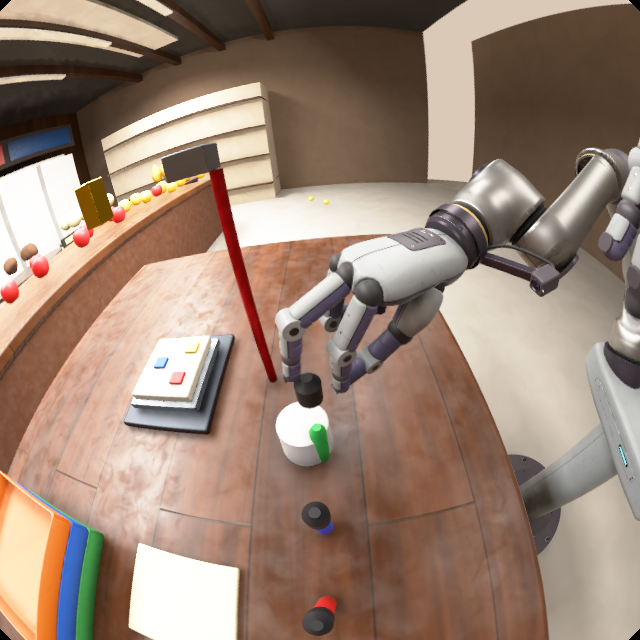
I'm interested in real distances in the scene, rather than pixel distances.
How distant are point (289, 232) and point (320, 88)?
4.009 meters

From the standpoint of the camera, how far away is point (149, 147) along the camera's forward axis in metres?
4.062

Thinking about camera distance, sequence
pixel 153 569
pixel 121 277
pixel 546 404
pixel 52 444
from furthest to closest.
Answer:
pixel 121 277
pixel 546 404
pixel 52 444
pixel 153 569

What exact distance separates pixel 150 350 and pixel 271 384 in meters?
0.317

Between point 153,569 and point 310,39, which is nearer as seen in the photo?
point 153,569

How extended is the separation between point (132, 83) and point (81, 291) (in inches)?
269.41

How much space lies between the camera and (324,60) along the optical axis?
12.590 ft

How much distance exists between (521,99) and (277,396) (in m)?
6.527

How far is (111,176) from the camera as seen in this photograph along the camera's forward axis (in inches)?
168.82

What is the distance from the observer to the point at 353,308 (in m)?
0.175

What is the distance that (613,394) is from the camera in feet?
1.054

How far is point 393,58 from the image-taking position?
372.9 cm

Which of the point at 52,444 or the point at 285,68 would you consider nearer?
the point at 52,444

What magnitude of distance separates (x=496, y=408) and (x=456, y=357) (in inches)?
43.73

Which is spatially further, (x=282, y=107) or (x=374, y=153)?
(x=374, y=153)

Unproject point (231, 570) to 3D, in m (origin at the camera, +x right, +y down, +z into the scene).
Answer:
(-0.102, 0.288, 0.200)

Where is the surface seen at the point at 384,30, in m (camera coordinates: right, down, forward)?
(1.411, -6.332, 3.253)

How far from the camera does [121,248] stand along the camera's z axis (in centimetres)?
158.0

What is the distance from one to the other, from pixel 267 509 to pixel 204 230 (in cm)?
344.2

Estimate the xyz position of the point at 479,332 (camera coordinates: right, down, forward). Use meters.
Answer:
(1.111, 0.087, 1.641)

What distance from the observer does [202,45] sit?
10.443 feet

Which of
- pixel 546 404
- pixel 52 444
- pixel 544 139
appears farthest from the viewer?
pixel 544 139

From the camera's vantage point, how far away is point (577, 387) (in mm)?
1131
